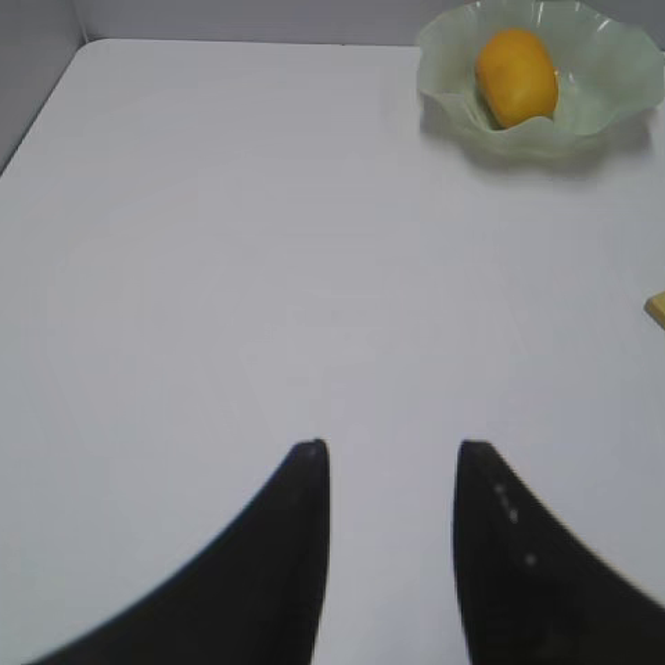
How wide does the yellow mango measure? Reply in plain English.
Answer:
To fit around the yellow mango, the fingers should spread 2.6 inches.
